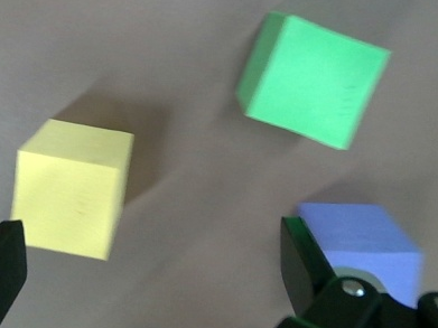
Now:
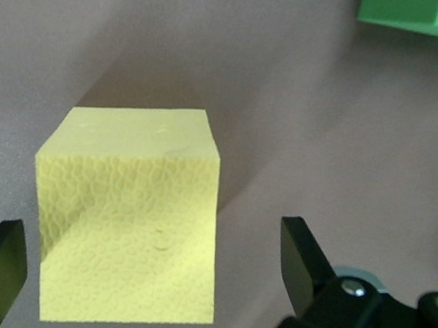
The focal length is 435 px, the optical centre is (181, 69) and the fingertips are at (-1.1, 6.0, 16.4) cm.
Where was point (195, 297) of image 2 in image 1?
[95, 242]
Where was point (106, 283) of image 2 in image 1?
[48, 227]
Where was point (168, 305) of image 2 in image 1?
[79, 244]
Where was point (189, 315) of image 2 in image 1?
[90, 252]
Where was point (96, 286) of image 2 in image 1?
[42, 227]
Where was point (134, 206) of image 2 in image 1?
[69, 187]
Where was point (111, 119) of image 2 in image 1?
[70, 132]
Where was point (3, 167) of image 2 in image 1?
[0, 149]
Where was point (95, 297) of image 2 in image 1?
[40, 233]
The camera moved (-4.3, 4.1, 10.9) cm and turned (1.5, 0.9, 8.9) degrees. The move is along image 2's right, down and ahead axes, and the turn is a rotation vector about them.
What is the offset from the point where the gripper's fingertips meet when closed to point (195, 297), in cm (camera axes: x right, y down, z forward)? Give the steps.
Match in image 1: (95, 242)
Lens distortion: small
Corrected for the turn = (95, 242) rotated by (-1.5, -0.9, -8.9) degrees = (116, 268)
Shift in x = 116 - 195 = -79 px
Pixels from centre = 116 - 181 = -65 px
Depth = (focal length × move right - pixels from centre × move ahead) / shift = (435 × (-4.3) - (-65) × 10.9) / (-79) = (-1870.5 - (-708.5)) / (-79) = -1162 / (-79) = 14.7 cm
Right of the camera = (x - centre x) × depth / focal length = (195 - 181) × 14.7 / 435 = 0.5 cm
Down from the camera = (y - centre y) × depth / focal length = (297 - 69) × 14.7 / 435 = 7.7 cm
Offset = (right, down, depth) - fingertips = (0.5, 7.7, 14.7) - (-1.1, 6.0, 16.4) = (1.6, 1.7, -1.7) cm
Is that point where the fingertips would close? maybe
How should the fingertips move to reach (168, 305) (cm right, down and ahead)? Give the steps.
Match in image 1: (79, 244)
Lens distortion: small
Corrected for the turn = (79, 244) rotated by (-1.5, -0.9, -8.9) degrees = (100, 272)
Shift in x = 100 - 168 = -68 px
Pixels from centre = 100 - 181 = -81 px
Depth = (focal length × move right - pixels from centre × move ahead) / shift = (435 × (-4.3) - (-81) × 10.9) / (-68) = (-1870.5 - (-882.9)) / (-68) = -987.6 / (-68) = 14.5 cm
Right of the camera = (x - centre x) × depth / focal length = (168 - 181) × 14.5 / 435 = -0.4 cm
Down from the camera = (y - centre y) × depth / focal length = (305 - 69) × 14.5 / 435 = 7.9 cm
Offset = (right, down, depth) - fingertips = (-0.4, 7.9, 14.5) - (-1.1, 6.0, 16.4) = (0.7, 1.9, -1.9) cm
Is that point where the fingertips would close? maybe
